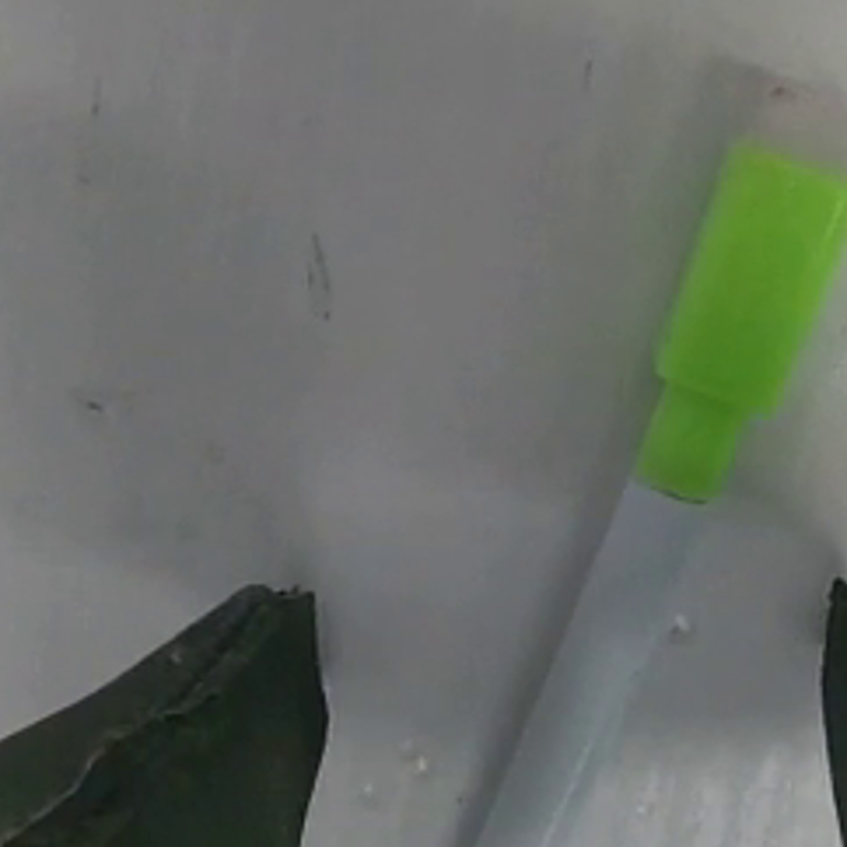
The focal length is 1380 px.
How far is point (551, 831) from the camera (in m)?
0.16
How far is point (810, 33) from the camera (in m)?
0.14
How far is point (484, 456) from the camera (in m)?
0.15
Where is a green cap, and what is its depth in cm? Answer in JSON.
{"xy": [782, 215], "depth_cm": 12.9}
